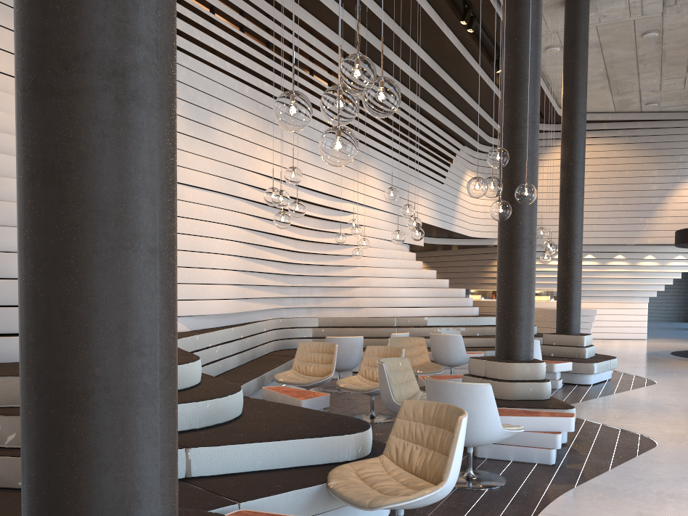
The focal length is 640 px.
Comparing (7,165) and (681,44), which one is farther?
(681,44)

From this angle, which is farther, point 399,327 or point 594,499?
point 399,327

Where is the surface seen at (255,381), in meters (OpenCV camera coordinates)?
(-1.01, 1.41, 7.23)

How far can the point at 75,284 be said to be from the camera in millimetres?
1437

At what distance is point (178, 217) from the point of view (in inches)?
274

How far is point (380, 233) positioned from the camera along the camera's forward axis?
39.3 feet

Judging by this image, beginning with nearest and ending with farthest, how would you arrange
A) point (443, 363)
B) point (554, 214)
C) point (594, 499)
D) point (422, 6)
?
point (594, 499) → point (443, 363) → point (422, 6) → point (554, 214)

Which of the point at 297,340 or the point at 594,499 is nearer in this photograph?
the point at 594,499

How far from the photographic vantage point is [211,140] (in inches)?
297

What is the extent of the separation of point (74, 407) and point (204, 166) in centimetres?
620

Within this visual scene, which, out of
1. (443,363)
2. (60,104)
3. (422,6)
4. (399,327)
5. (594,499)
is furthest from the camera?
(399,327)

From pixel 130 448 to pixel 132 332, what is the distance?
0.27 metres

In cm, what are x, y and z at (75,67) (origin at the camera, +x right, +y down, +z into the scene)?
(-59, -42, 146)

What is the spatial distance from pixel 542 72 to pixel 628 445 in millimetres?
10561

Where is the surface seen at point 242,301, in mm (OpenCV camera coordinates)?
(-1335, 572, 8359)

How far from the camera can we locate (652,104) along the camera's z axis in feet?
54.1

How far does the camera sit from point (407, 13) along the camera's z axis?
10575 mm

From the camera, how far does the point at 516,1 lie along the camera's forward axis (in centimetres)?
642

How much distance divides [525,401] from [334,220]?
18.1 feet

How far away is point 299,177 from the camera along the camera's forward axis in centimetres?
588

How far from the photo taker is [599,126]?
17.6m

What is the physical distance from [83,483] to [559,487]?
3.86 meters

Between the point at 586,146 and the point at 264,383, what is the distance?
44.4 ft
